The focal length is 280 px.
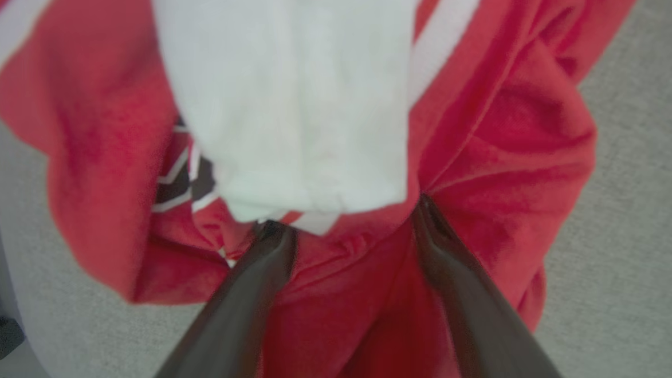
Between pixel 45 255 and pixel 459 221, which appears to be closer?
pixel 459 221

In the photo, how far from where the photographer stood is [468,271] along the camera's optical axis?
7.0 centimetres

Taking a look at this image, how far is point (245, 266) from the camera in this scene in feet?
0.242

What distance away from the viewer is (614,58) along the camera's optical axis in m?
0.071

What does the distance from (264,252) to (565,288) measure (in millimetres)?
99

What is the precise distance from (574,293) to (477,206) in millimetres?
46

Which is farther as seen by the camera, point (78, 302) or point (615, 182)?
point (78, 302)

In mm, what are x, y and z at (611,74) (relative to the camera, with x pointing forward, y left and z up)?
(71, -76, 32)

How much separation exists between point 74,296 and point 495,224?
168 millimetres

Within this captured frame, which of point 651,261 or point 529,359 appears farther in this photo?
point 651,261

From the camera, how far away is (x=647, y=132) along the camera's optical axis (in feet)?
0.235

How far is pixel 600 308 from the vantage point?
91 millimetres

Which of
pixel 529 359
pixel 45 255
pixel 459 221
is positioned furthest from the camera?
pixel 45 255

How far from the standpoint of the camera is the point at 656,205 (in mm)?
77

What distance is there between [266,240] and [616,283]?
11.5 cm

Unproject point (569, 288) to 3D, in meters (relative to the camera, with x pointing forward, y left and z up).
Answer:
(0.089, -0.078, -0.033)

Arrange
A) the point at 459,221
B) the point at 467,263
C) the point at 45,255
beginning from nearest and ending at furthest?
the point at 467,263
the point at 459,221
the point at 45,255

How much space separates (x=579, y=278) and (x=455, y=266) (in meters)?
0.053

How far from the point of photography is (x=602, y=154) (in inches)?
3.04

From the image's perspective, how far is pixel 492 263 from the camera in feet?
0.281

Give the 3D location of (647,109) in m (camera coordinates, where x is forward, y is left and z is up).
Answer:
(0.070, -0.086, 0.022)

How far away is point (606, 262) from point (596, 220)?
0.017m

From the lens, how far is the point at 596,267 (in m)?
0.086
